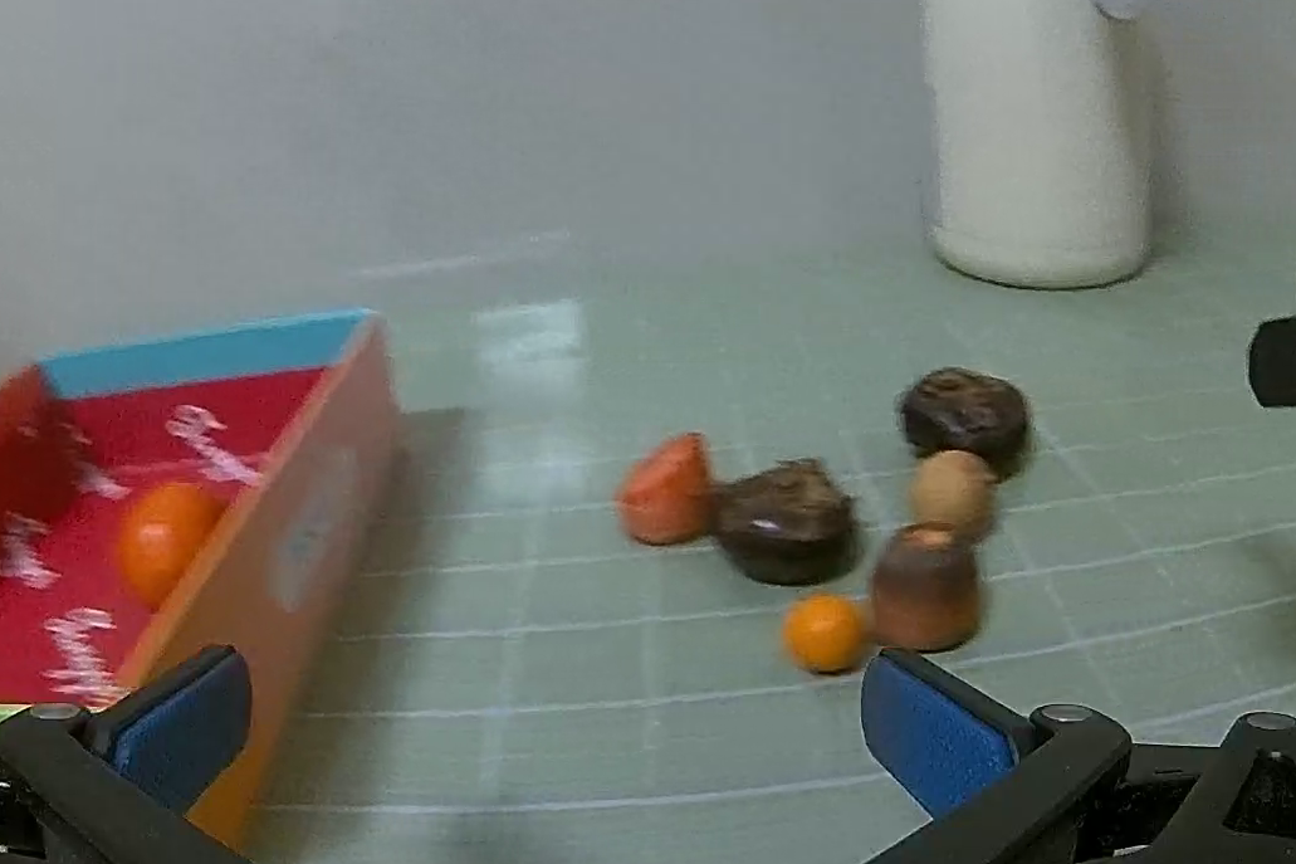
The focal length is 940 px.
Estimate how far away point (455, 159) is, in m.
0.587
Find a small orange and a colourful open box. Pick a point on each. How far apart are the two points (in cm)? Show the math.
Small orange: at (825, 630), depth ≈ 21.8 cm
Colourful open box: at (321, 504), depth ≈ 27.3 cm
Offset in the image plane ≈ 13.7 cm
Depth offset = 27.3 - 21.8 = 5.5 cm
Straight-line distance = sqrt(offset in the image plane^2 + depth offset^2) = sqrt(13.7^2 + 5.5^2) = 14.8 cm
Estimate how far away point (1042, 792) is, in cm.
7.5
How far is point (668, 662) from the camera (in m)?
0.239
